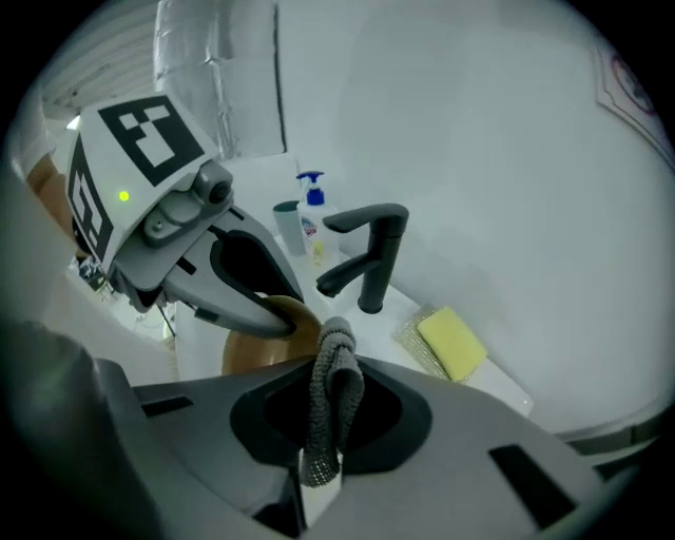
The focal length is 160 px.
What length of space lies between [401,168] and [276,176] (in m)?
0.39

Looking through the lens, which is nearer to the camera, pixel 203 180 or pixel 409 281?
pixel 203 180

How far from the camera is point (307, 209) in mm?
265

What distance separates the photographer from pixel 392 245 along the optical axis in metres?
0.18

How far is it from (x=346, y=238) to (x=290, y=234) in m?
0.14

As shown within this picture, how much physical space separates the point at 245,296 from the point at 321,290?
77 millimetres

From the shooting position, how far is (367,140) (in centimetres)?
23.2

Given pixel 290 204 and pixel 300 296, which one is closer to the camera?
pixel 300 296

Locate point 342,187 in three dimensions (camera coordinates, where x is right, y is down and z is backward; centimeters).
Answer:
(0.9, -19.7, -33.7)

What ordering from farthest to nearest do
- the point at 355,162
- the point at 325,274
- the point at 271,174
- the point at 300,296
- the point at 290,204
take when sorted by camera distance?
the point at 271,174 > the point at 290,204 > the point at 355,162 > the point at 325,274 > the point at 300,296

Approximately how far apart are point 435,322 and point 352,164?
32.3cm

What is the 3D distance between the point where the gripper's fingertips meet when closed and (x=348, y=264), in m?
0.10

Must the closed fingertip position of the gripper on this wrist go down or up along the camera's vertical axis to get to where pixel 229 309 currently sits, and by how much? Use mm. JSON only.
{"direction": "up", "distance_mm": 29}

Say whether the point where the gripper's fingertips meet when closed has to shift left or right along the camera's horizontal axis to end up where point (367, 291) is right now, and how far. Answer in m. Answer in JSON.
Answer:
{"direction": "right", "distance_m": 0.052}

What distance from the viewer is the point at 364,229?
0.33 m

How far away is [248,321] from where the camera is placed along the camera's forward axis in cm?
9.8

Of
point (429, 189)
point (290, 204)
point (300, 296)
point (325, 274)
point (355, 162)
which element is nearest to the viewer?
point (300, 296)

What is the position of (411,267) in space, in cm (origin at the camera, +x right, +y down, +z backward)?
(13.7, -1.0, -28.1)

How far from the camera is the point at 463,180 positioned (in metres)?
0.15

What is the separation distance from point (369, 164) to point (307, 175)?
11.8 centimetres

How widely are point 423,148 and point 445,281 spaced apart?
20.6cm

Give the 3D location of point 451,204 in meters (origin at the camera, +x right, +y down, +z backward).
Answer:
(0.155, -0.094, -0.180)

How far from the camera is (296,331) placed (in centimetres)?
13.4

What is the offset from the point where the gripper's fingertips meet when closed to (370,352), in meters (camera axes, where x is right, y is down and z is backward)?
(0.057, 0.071, -0.122)

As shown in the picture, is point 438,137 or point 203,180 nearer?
point 203,180

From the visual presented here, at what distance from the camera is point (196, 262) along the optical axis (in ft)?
0.27

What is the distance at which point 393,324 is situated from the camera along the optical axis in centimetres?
25.4
